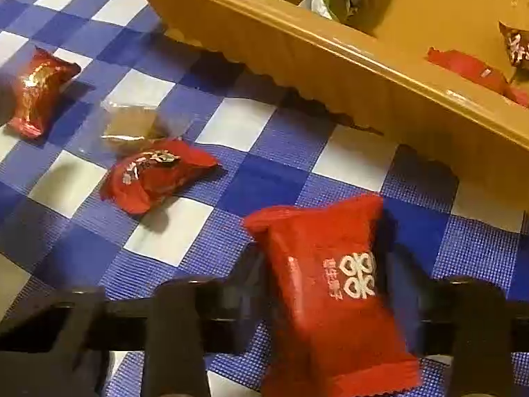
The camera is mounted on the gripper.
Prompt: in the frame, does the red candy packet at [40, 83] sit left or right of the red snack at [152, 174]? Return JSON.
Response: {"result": "left"}

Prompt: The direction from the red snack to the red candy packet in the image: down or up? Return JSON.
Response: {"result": "up"}

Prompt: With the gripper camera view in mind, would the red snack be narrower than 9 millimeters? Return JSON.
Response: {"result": false}

